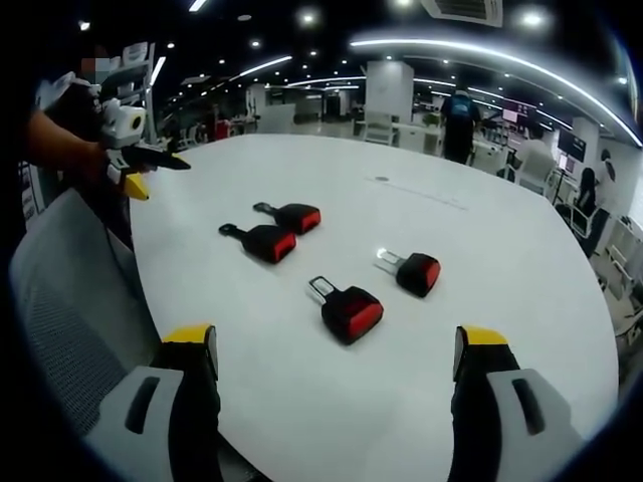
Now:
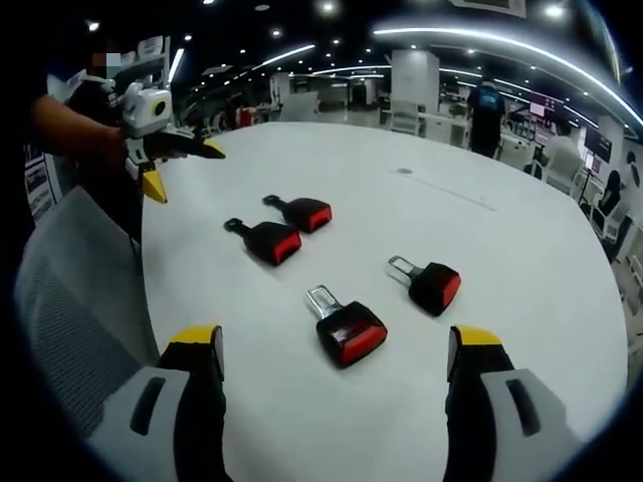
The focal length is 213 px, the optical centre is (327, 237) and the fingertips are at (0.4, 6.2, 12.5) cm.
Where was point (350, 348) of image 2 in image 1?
[354, 322]
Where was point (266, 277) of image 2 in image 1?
[265, 274]
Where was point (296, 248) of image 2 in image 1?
[292, 247]
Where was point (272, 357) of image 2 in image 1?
[280, 341]
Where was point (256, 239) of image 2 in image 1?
[254, 240]
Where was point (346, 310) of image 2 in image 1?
[346, 294]
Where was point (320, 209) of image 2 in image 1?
[310, 213]
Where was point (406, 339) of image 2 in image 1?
[399, 317]
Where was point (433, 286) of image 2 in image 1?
[417, 272]
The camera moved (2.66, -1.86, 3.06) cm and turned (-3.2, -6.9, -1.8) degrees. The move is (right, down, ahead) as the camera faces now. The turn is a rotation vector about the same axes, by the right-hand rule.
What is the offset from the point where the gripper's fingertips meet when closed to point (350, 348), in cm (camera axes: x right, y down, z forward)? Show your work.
Match in image 1: (354, 322)
Lens distortion: too large to triangulate
Depth by eye ≈ 15.3 cm
Right of the camera ≈ 1.8 cm
Down from the camera ≈ 8.9 cm
Offset = (right, down, depth) - fingertips = (1.8, 8.9, 15.3) - (0.4, 6.2, 12.5) = (1.4, 2.7, 2.8) cm
Between the fingers? no
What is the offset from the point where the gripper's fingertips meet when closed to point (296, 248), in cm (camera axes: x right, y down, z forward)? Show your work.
Match in image 1: (292, 247)
Lens distortion: small
With the camera's turn undone = (292, 247) rotated by (3.2, 6.9, 1.8) degrees = (318, 234)
Parallax in x = 318 - 296 = 22 px
Pixels from centre = 318 - 327 = -9 px
Depth = (focal length · move right - pixels from centre · move ahead) / parallax = (213 · 2.66 - (-9) · 3.06) / 22 = (566.58 - (-27.54)) / 22 = 594.12 / 22 = 27.0 cm
Right of the camera = (x - centre x) · depth / focal length = (296 - 327) · 27.0 / 213 = -3.9 cm
Down from the camera = (y - centre y) · depth / focal length = (248 - 237) · 27.0 / 213 = 1.4 cm
Offset = (right, down, depth) - fingertips = (-3.9, 1.4, 27.0) - (0.4, 6.2, 12.5) = (-4.3, -4.8, 14.5) cm
Between the fingers? no
